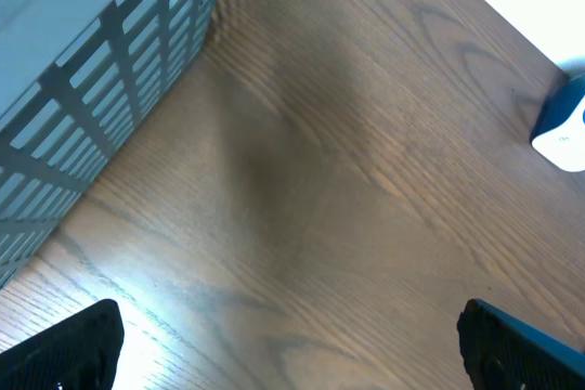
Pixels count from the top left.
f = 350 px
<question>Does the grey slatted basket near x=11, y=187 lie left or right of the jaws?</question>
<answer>left</answer>
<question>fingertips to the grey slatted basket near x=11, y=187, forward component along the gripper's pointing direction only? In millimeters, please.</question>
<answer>about 93 mm</answer>
